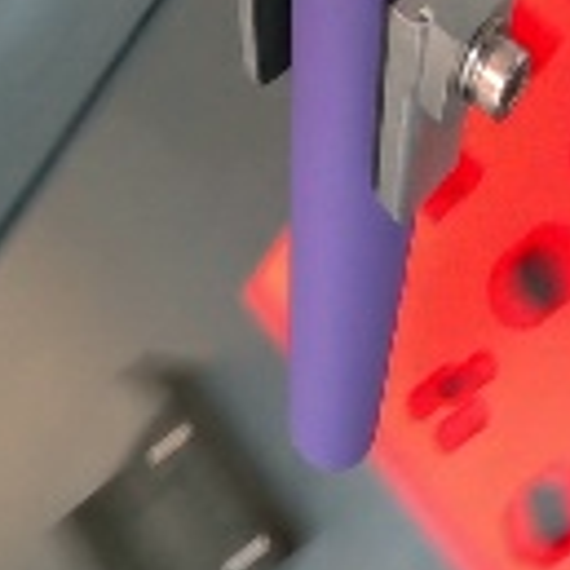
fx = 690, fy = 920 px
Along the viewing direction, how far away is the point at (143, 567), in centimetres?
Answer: From where the picture was taken, the point at (143, 567) is about 44.9 centimetres away.
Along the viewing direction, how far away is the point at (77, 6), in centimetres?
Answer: From where the picture was taken, the point at (77, 6) is about 49.6 centimetres away.
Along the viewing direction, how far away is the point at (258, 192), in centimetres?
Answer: From where the picture was taken, the point at (258, 192) is about 47.6 centimetres away.
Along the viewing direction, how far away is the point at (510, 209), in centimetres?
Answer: From where the picture was taken, the point at (510, 209) is about 37.9 centimetres away.
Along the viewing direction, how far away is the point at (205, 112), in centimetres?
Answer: From where the picture was taken, the point at (205, 112) is about 49.5 centimetres away.
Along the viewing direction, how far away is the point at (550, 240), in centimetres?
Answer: From where the picture was taken, the point at (550, 240) is about 37.8 centimetres away.
